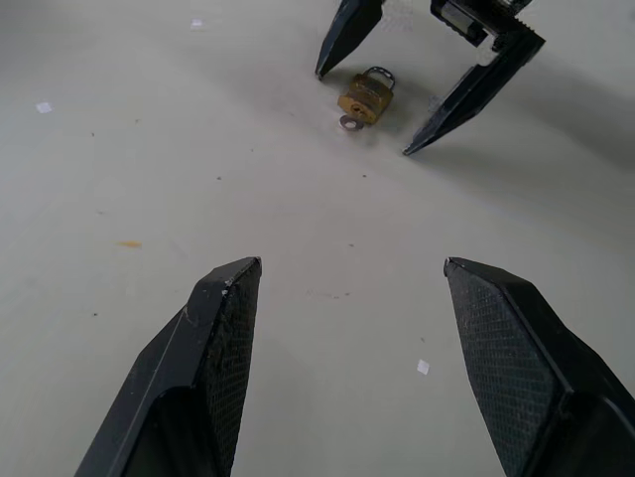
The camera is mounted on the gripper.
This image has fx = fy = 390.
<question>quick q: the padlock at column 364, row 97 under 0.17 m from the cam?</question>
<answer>No.</answer>
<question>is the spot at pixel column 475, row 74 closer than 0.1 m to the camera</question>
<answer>No.</answer>
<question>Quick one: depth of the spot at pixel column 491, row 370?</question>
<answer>0.078 m.</answer>
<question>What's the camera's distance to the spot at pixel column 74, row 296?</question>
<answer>0.140 m.</answer>
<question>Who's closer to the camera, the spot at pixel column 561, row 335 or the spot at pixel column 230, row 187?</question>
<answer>The spot at pixel column 561, row 335.</answer>
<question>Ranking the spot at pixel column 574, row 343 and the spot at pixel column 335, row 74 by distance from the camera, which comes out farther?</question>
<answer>The spot at pixel column 335, row 74.</answer>
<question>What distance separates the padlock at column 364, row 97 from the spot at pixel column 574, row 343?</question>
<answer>0.182 m.</answer>
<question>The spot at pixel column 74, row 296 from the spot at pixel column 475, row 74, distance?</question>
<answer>0.198 m.</answer>
